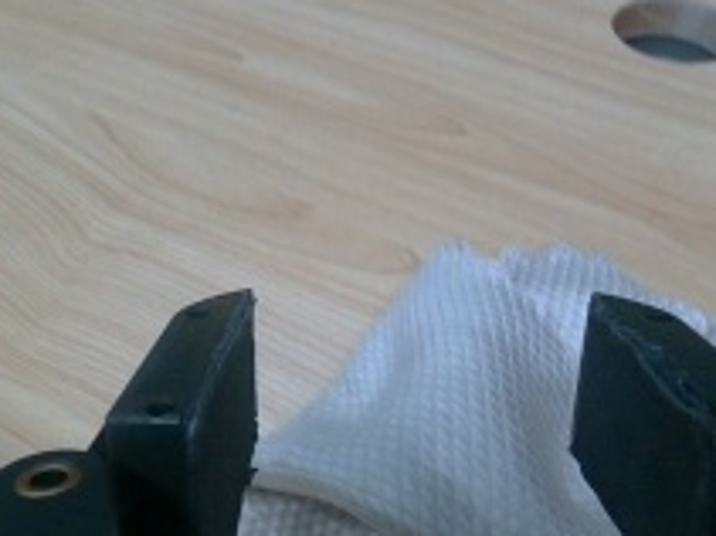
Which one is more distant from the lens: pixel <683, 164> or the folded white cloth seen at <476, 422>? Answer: pixel <683, 164>
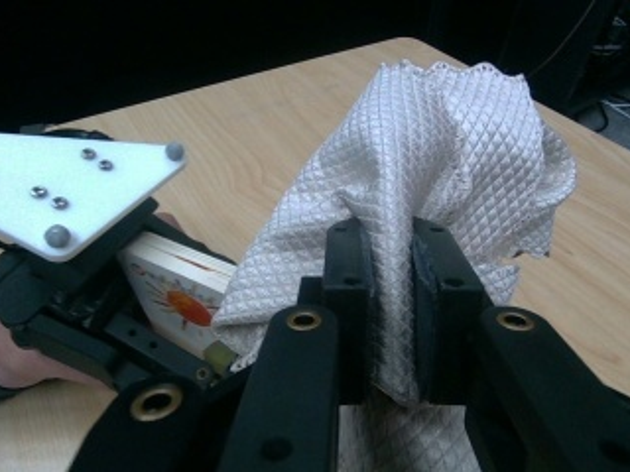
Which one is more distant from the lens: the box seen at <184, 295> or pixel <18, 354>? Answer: pixel <18, 354>
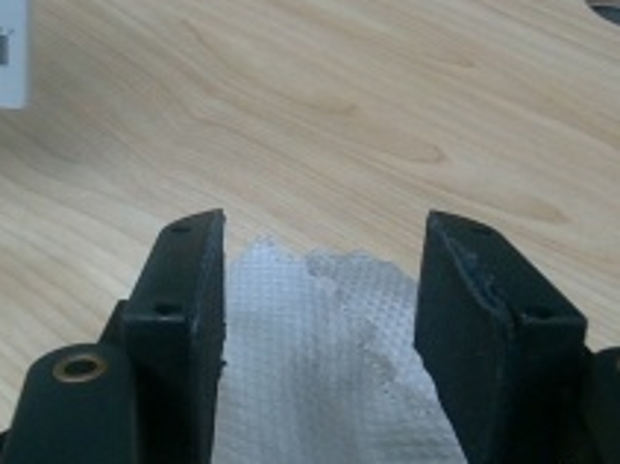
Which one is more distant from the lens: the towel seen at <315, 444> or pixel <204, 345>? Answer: the towel seen at <315, 444>
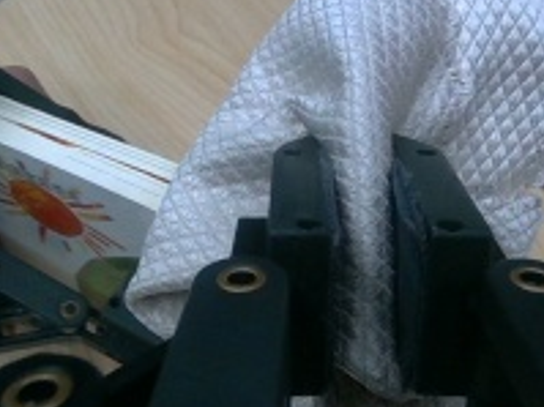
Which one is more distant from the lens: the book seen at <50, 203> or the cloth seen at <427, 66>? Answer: the book
